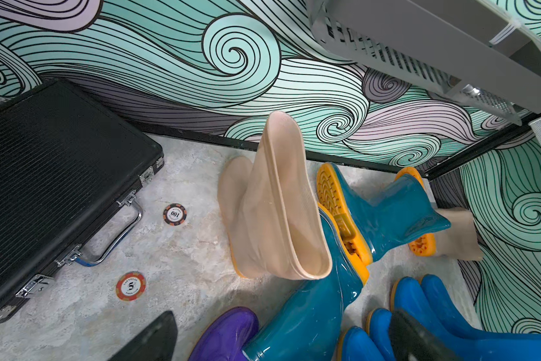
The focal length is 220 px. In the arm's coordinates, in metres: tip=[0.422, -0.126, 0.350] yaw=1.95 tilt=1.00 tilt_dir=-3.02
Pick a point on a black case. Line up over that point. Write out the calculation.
Black case: pixel (43, 182)
Where the gripper would land: (211, 314)
Gap right in the picture ≈ -0.261 m
Gap up in the picture ≈ 0.158 m
Picture right, in the arm's axes = (cos(yaw), sin(yaw)) = (cos(1.95), sin(1.95)) = (-0.370, 0.929)
Picture up, in the arm's axes = (-sin(yaw), cos(yaw)) = (-0.929, -0.370)
Move = gap right × picture right + gap up × picture up = -0.261 × (-0.370, 0.929) + 0.158 × (-0.929, -0.370) = (-0.050, -0.301) m
Goal = tip + move = (0.422, -0.126) + (-0.050, -0.301) = (0.372, -0.427) m
Distance to move = √((-0.050)² + (-0.301)²) = 0.305 m
Lined up before the move (within 0.02 m)? 0.305 ≥ 0.02, so no
